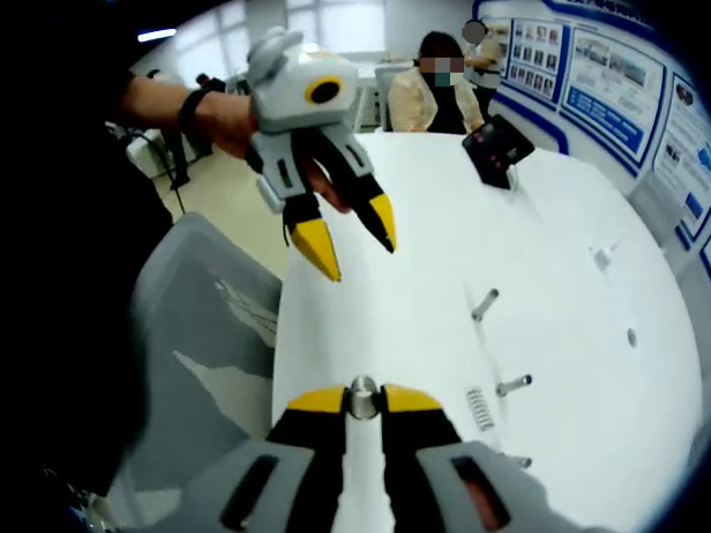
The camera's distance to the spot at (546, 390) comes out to 20.0 centimetres.
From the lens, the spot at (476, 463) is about 4.2 centimetres away.
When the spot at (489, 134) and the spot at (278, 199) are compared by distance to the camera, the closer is the spot at (278, 199).
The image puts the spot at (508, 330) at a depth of 25.8 centimetres.
